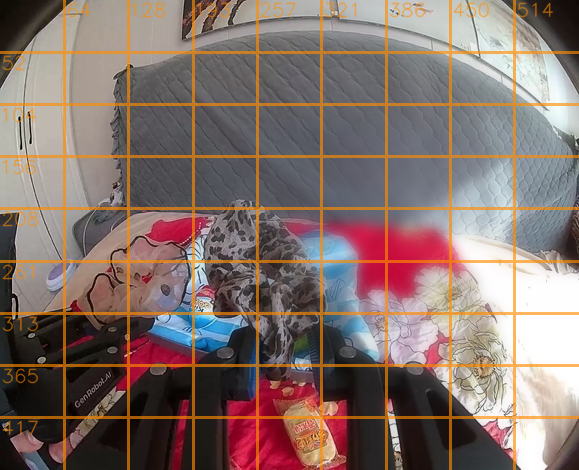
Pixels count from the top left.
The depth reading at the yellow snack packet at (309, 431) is 0.17 meters.
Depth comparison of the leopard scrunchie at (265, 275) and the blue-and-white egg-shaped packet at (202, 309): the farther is the blue-and-white egg-shaped packet.
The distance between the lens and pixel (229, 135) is 0.54 meters.
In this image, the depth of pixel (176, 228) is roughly 0.53 meters.
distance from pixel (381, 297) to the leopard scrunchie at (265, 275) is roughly 0.28 meters
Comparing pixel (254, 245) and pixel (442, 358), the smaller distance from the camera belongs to pixel (254, 245).
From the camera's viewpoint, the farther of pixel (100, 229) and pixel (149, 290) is pixel (100, 229).
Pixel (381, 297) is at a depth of 0.33 meters.
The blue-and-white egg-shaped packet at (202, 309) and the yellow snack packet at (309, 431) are 0.21 meters apart.
